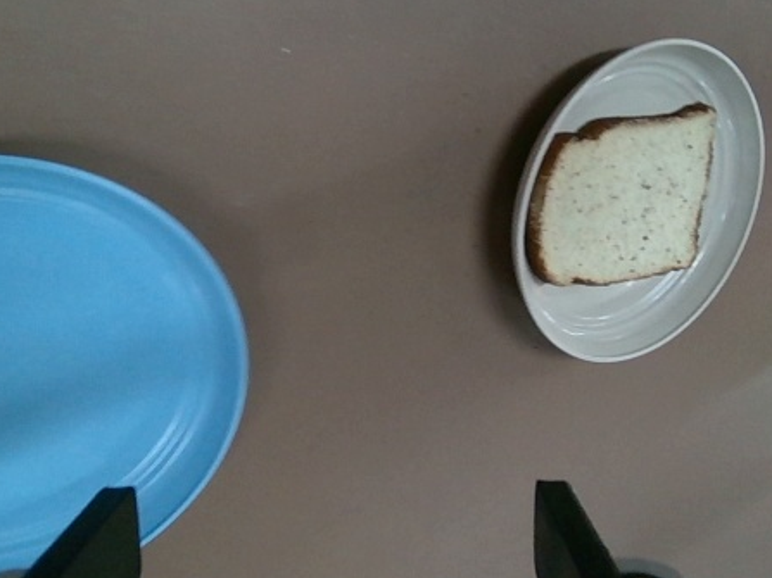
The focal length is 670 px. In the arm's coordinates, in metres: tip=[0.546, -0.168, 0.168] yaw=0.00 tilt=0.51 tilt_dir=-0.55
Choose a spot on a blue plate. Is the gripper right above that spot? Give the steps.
Blue plate: pixel (38, 349)
Where the gripper would land: (210, 284)
Error right in the picture ≈ -0.072 m
Error up in the picture ≈ -0.019 m
Picture right, in the arm's axes = (cos(yaw), sin(yaw)) = (cos(0.00), sin(0.00)) = (1.000, 0.000)
Picture up, in the arm's axes = (-sin(yaw), cos(yaw)) = (0.000, 1.000)
Move = error right · picture right + error up · picture up = -0.072 · (1.000, 0.000) + (-0.019) · (0.000, 1.000) = (-0.072, -0.019) m
Goal = tip + move = (0.546, -0.168) + (-0.072, -0.019) = (0.474, -0.187) m
Length of the move = √((-0.072)² + (-0.019)²) = 0.074 m
Lined up (within 0.02 m)? 0.074 ≥ 0.02, so no
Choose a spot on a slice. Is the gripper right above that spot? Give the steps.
Slice: pixel (622, 185)
Where the gripper would land: (210, 284)
Error right in the picture ≈ 0.243 m
Error up in the picture ≈ 0.012 m
Picture right, in the arm's axes = (cos(yaw), sin(yaw)) = (cos(0.00), sin(0.00)) = (1.000, 0.000)
Picture up, in the arm's axes = (-sin(yaw), cos(yaw)) = (0.000, 1.000)
Move = error right · picture right + error up · picture up = 0.243 · (1.000, 0.000) + 0.012 · (0.000, 1.000) = (0.243, 0.012) m
Goal = tip + move = (0.546, -0.168) + (0.243, 0.012) = (0.789, -0.156) m
Length of the move = √(0.243² + 0.012²) = 0.243 m
Lined up (within 0.02 m)? 0.243 ≥ 0.02, so no
